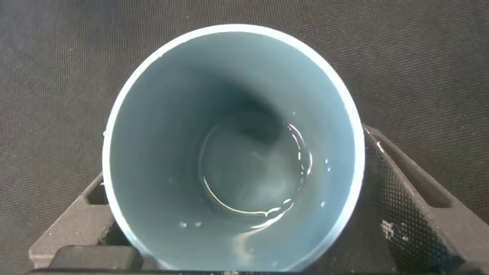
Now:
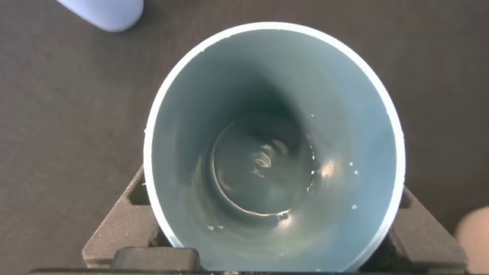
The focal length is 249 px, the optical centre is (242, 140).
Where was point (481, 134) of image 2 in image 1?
out of view
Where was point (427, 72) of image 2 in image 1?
[461, 31]
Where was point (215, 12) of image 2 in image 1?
out of view
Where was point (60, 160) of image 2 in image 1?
[32, 136]
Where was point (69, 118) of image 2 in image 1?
[40, 88]
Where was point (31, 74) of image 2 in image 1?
out of view
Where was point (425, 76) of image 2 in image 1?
[459, 34]
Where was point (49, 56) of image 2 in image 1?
[15, 17]
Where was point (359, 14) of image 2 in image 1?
out of view
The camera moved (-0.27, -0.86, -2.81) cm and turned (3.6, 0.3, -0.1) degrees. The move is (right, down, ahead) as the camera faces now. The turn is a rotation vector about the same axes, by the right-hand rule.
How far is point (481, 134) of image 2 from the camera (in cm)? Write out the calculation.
Same point in image 1: out of view, so can't triangulate
Depth by eye: about 18.8 cm
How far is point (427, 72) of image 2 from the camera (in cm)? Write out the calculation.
Same point in image 1: (461, 31)
Lens distortion: small
Without the rotation = (461, 31) rotated by (-3.6, -0.3, 0.1) degrees = (453, 50)
Shift in x = 453 - 427 = 26 px
Pixels from centre = 453 - 242 = 211 px
Depth = (focal length * move right - pixels from centre * move ahead) / shift = (249 * (-0.27) - 211 * (-2.81)) / 26 = (-67.23 - (-592.91)) / 26 = 525.68 / 26 = 20.2 cm
